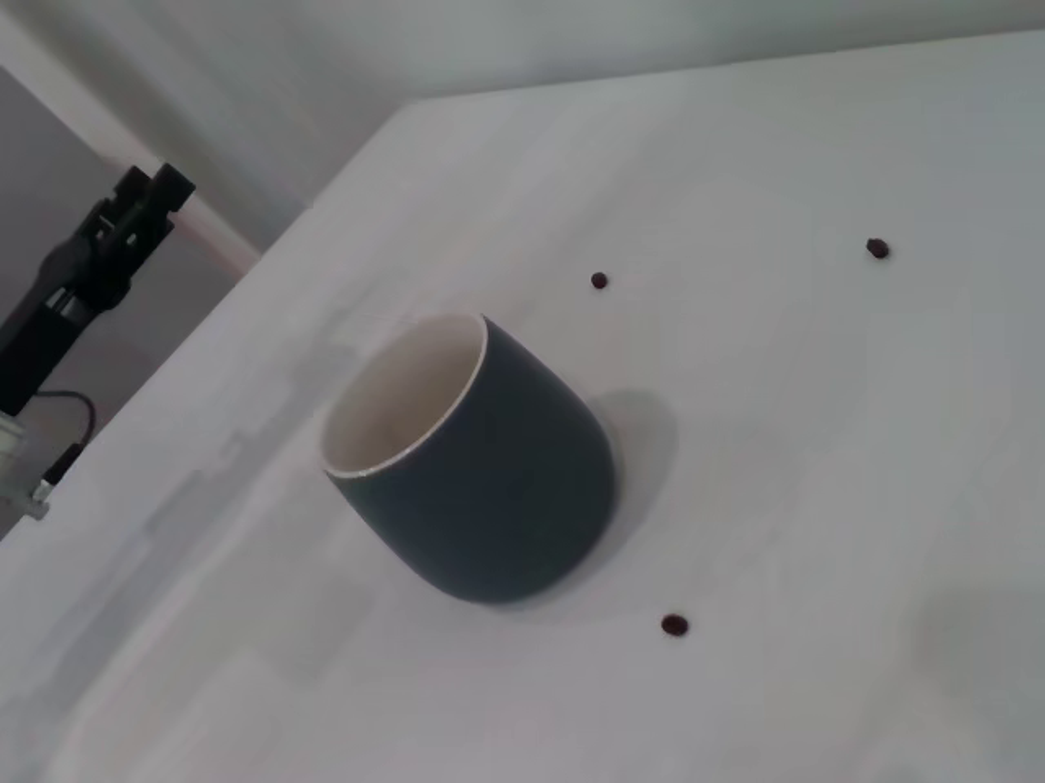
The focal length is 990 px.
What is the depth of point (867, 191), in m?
0.42
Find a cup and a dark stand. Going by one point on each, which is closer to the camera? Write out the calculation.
Cup: at (472, 467), depth ≈ 33.9 cm
Dark stand: at (90, 269), depth ≈ 51.7 cm
Comparison: 33.9 < 51.7
Closer to the camera: cup
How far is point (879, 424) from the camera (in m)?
0.34
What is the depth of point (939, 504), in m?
0.31
